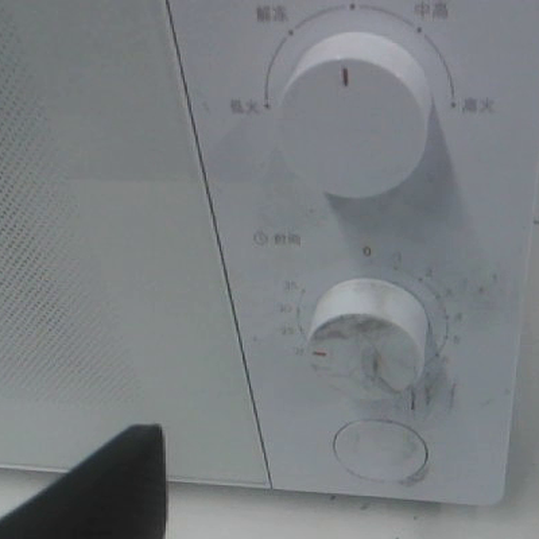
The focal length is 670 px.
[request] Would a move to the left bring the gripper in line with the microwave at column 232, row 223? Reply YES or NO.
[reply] YES
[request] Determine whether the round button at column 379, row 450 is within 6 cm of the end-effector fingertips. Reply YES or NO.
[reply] NO
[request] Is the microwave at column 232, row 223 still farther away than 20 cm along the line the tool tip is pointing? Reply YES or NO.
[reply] NO
